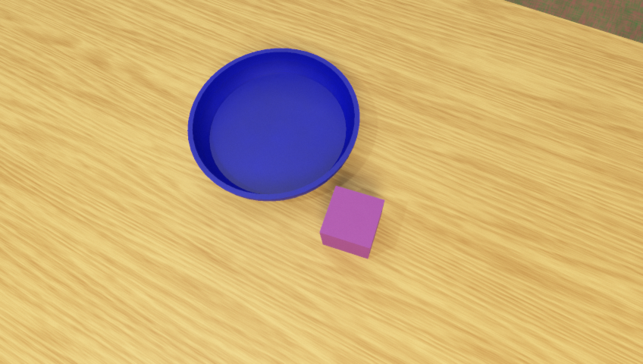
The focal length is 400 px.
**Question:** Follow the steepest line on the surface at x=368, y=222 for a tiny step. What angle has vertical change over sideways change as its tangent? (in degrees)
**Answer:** 0 degrees

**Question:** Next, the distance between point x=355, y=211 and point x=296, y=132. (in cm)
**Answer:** 10.2 cm

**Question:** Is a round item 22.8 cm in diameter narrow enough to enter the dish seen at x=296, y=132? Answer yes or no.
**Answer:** no

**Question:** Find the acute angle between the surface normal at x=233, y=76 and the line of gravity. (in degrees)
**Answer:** 72 degrees

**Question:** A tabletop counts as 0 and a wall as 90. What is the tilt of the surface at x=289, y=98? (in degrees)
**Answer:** 0 degrees

